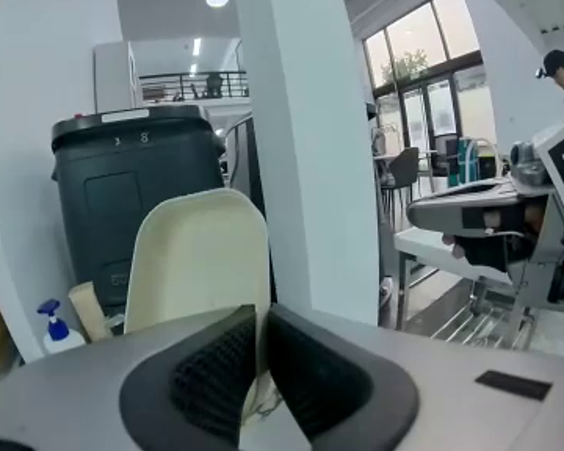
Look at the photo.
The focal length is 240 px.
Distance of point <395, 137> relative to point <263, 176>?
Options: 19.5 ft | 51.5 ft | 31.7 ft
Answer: 19.5 ft
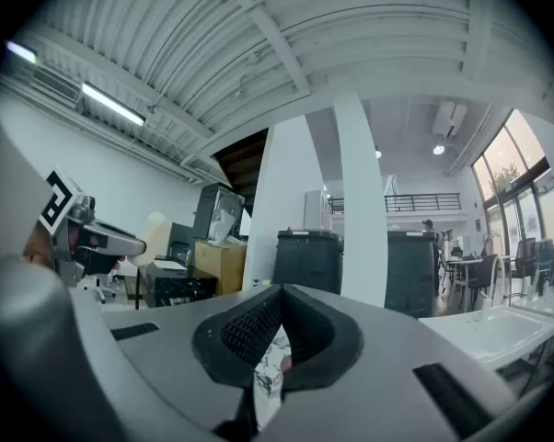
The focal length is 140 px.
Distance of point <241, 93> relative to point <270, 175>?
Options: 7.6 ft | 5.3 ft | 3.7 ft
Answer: 3.7 ft
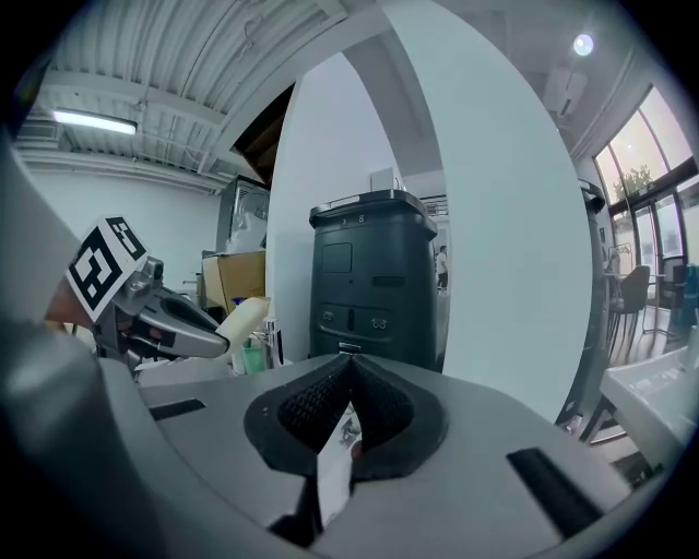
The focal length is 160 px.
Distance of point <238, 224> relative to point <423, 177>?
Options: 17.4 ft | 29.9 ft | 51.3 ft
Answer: 17.4 ft
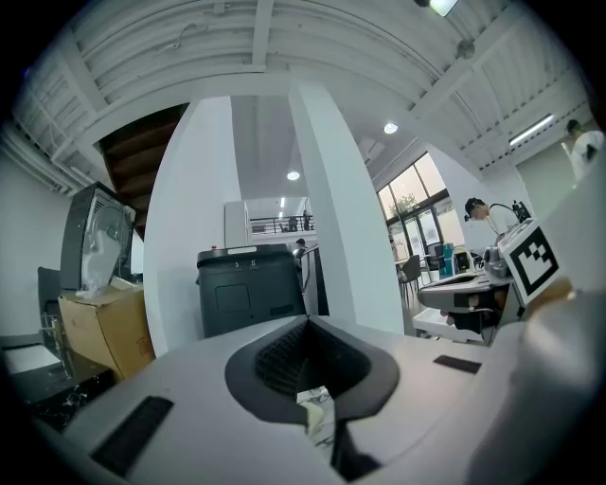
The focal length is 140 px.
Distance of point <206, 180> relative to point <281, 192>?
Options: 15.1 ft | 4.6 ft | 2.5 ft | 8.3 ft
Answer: 15.1 ft
